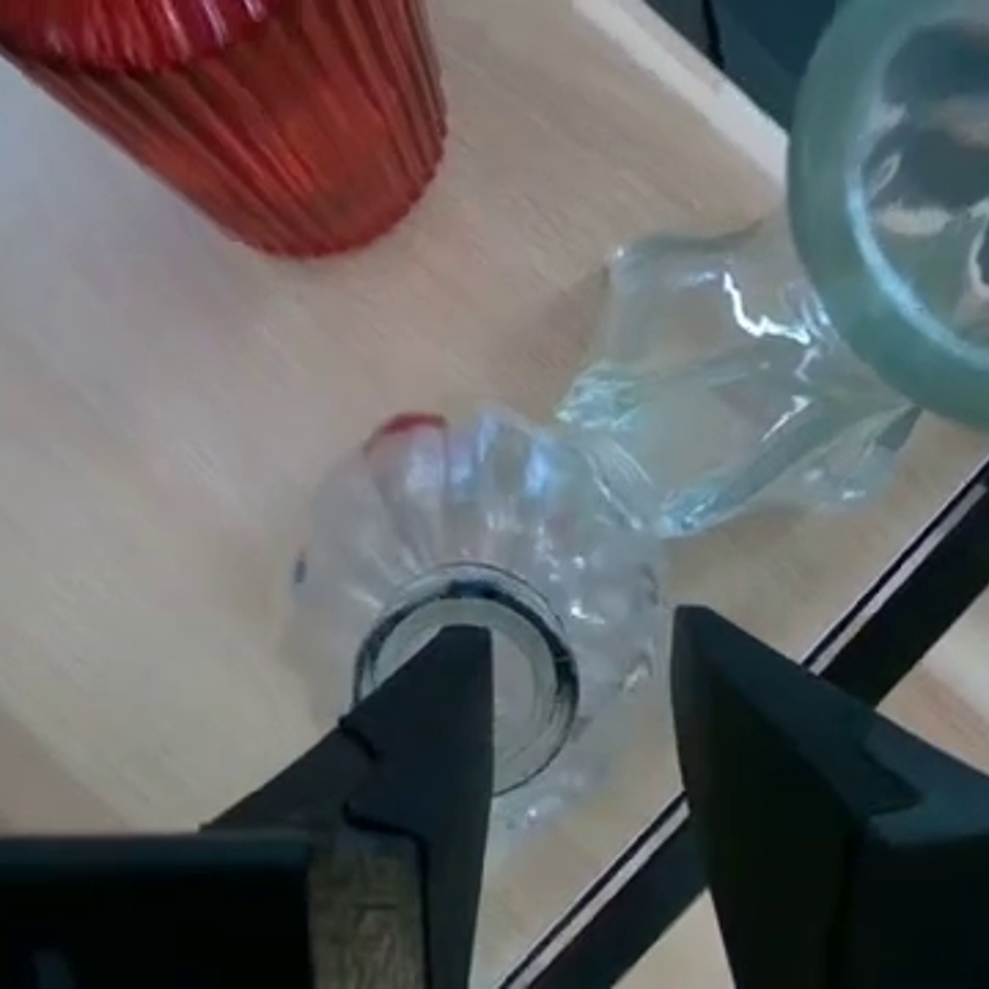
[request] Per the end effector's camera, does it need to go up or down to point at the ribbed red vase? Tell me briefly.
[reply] Looks like up.
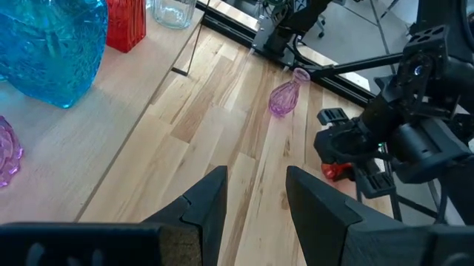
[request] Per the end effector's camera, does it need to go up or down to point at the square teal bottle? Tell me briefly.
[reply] Looks like up.
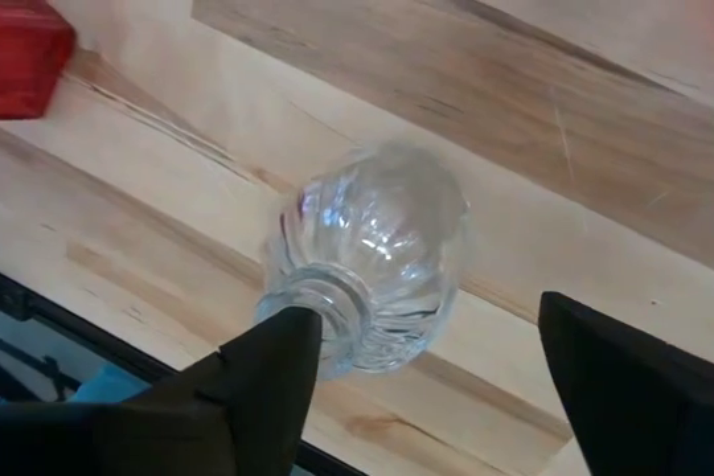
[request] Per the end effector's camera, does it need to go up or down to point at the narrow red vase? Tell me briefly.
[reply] Looks like up.
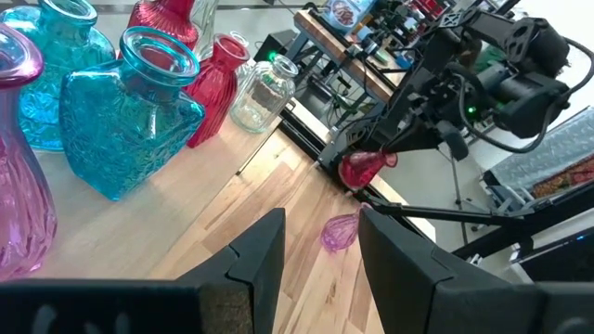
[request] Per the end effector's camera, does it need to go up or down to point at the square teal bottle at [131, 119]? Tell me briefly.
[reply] Looks like up.
